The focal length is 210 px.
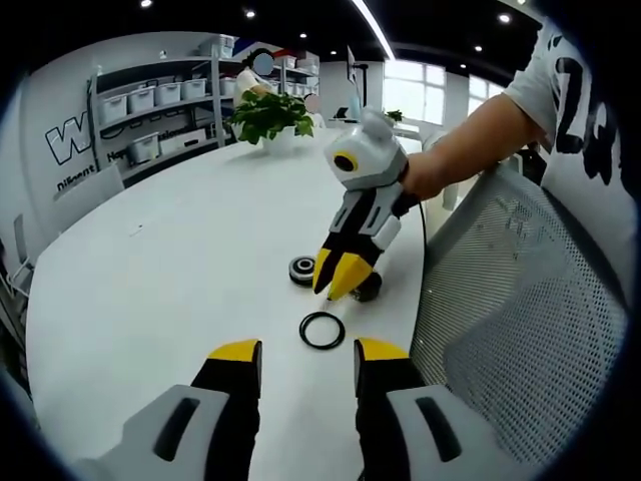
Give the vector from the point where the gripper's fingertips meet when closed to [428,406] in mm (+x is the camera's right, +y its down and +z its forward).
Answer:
(34, -4, -67)

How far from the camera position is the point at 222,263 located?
29.5 cm

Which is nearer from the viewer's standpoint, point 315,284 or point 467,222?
point 315,284

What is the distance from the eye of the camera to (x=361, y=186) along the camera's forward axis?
23.5 cm

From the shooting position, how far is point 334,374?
0.171 metres

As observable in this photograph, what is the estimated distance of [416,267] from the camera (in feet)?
0.951

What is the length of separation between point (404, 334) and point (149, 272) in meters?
0.381

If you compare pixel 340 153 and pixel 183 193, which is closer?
pixel 340 153

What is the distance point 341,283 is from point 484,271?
0.178 metres

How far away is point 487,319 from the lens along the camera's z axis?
0.160 m

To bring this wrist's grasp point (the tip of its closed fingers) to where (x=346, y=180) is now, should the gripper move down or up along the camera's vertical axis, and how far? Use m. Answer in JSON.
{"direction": "up", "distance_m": 0.133}

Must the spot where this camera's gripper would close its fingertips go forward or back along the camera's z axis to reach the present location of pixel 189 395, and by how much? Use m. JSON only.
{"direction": "back", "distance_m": 0.067}

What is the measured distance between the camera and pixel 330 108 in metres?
4.678

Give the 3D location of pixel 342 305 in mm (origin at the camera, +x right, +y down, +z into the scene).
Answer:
(29, 70, 239)

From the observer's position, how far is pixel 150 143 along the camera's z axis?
58.98 inches

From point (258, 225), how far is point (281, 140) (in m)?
0.592

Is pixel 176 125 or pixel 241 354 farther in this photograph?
pixel 176 125

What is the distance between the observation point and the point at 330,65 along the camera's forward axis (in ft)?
13.269

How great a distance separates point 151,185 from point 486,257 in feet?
3.381

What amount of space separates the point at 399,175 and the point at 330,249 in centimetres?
10.9

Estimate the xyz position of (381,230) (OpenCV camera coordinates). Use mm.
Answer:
(59, -13, 190)

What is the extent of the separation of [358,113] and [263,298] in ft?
6.974

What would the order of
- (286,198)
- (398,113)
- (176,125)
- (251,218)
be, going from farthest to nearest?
(398,113), (176,125), (286,198), (251,218)

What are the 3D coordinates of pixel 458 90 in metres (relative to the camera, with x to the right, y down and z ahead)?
(3.300, -3.606, 3.144)

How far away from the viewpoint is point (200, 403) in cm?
4.7

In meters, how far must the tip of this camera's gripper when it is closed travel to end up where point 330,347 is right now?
0.088

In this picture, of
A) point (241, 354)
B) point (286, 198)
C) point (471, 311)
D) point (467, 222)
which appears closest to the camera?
point (241, 354)
